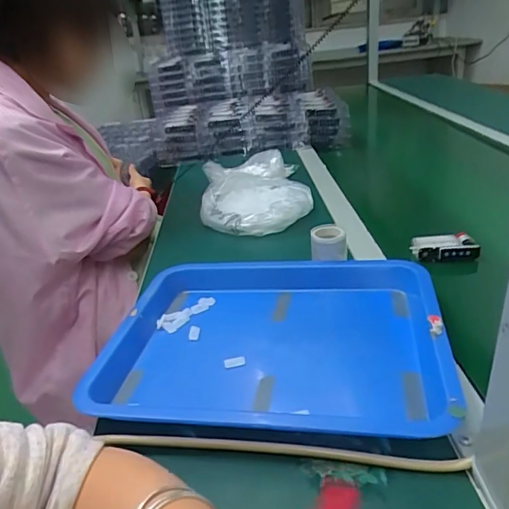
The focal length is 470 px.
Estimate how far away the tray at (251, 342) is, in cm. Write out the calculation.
Edges: (73, 393), (463, 393)
Physical span ≈ 39.5 cm
Span in the image = 463 - 73 = 390 px
Depth = focal length · physical span / span in the image = 470 · 39.5 / 390 = 47.6 cm
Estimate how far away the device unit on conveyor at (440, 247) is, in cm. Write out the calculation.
Edges: (410, 249), (480, 245)
Physical span ≈ 9.1 cm
Span in the image = √((480 - 410)² + (249 - 245)²) = 70 px
Depth = focal length · physical span / span in the image = 470 · 9.1 / 70 = 61.1 cm
